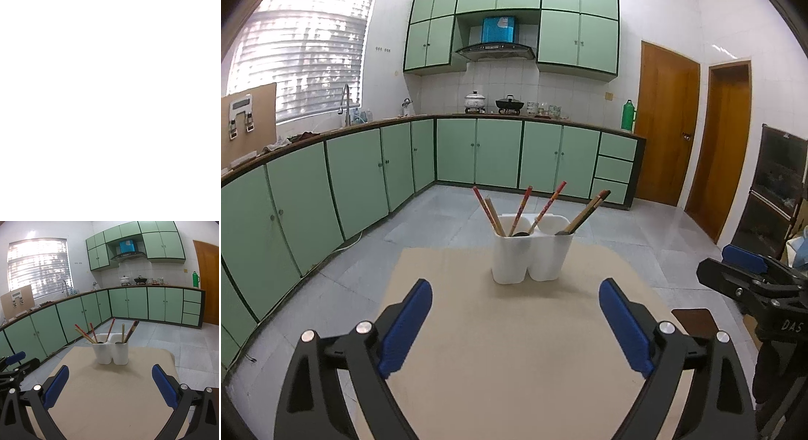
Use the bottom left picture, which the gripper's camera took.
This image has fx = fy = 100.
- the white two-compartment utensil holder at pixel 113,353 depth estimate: 0.40 metres
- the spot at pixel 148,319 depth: 2.07 metres
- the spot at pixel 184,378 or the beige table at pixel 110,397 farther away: The spot at pixel 184,378
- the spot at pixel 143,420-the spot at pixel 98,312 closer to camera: The spot at pixel 143,420
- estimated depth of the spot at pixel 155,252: 1.41 metres
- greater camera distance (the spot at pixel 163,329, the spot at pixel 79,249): The spot at pixel 79,249
